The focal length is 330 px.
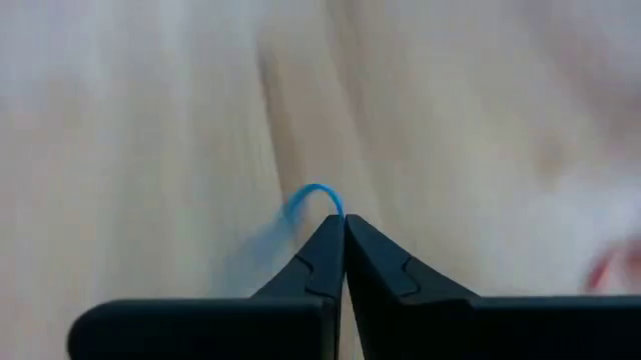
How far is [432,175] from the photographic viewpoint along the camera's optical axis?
15.0 centimetres

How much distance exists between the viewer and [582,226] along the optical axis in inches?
5.55

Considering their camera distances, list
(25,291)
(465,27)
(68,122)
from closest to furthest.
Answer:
1. (25,291)
2. (68,122)
3. (465,27)

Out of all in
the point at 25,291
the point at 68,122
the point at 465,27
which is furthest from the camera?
the point at 465,27

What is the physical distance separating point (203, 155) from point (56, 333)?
3.58 inches

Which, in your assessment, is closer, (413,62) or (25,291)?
(25,291)

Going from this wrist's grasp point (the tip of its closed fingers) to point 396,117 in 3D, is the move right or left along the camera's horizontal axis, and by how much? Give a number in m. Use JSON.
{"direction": "right", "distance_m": 0.027}

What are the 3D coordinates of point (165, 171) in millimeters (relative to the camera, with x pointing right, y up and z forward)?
(-72, 3, 151)

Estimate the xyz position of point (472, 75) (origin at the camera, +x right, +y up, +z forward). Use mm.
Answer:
(80, 54, 171)

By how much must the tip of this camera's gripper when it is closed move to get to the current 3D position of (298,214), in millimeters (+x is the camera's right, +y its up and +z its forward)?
(-20, 3, 34)

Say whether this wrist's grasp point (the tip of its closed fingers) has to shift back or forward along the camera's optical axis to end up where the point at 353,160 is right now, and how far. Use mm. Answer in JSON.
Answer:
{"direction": "forward", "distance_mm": 44}

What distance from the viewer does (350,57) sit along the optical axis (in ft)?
0.575

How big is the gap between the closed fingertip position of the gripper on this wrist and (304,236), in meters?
0.036

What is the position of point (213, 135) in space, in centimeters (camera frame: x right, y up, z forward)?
(-5.1, 2.1, 15.8)

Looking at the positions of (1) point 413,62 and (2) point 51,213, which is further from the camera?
(1) point 413,62

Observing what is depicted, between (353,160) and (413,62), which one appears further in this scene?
(413,62)

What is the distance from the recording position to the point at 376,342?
75mm

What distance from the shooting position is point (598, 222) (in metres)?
0.142

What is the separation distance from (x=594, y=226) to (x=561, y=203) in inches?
0.61

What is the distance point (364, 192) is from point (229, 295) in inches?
2.81

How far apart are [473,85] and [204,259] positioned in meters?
0.155

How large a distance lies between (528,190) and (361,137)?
0.080 meters

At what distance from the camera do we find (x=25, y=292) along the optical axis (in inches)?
5.20

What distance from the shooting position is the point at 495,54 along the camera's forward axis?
0.576 ft

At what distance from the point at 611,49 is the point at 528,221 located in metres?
0.117

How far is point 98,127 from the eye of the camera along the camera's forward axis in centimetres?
16.0

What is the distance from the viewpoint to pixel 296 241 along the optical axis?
0.139 meters
